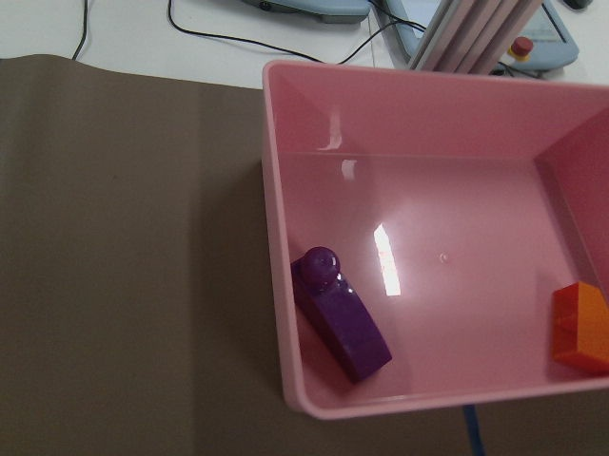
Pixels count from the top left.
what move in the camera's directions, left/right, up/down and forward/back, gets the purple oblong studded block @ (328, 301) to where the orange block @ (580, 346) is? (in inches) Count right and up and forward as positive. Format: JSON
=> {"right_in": 7.7, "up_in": -1.6, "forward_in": 1.3}
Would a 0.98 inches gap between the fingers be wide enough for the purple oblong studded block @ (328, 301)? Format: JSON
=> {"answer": false}
